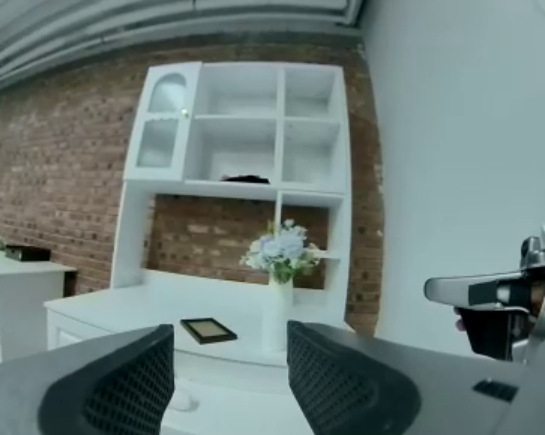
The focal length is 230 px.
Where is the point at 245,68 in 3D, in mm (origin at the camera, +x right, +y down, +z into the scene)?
(-108, -734, 989)

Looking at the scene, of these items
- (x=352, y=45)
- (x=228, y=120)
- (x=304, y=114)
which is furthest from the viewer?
(x=352, y=45)

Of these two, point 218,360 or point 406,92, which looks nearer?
point 218,360

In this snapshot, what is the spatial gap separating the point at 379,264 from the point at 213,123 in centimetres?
109.4

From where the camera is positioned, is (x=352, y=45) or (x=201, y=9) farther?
(x=352, y=45)

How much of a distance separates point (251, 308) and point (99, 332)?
571mm

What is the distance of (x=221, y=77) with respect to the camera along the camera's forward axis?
3.420 feet

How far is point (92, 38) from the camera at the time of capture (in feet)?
3.747

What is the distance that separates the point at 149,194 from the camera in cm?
109.7

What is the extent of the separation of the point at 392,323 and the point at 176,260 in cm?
112.7

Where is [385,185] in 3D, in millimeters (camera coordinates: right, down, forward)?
(621, -173, 1220)

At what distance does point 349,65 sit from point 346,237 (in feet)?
3.885

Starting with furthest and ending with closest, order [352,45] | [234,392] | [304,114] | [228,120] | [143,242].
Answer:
[352,45] → [304,114] → [143,242] → [228,120] → [234,392]

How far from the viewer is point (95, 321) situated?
0.472 m

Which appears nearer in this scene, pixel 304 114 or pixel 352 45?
pixel 304 114

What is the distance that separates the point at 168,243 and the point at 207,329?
0.684 metres

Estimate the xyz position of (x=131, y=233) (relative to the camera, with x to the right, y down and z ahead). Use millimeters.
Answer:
(-661, 79, 936)

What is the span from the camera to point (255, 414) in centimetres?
41.8

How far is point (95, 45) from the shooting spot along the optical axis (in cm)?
126.5

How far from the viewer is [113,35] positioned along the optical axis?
3.767 feet

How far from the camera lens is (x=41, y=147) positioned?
45.82 inches

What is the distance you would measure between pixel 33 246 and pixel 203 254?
4.009 feet

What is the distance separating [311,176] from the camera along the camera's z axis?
3.784 ft
